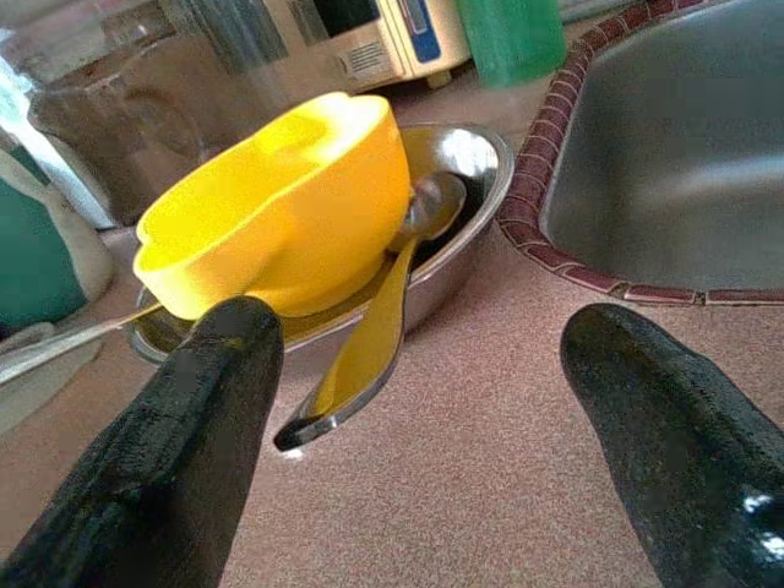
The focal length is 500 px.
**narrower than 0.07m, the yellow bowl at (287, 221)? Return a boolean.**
false

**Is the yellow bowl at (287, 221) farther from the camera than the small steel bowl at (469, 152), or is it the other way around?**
The small steel bowl lies farther out.

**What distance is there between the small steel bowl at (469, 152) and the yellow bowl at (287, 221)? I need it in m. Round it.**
Somewhere around 0.09m.

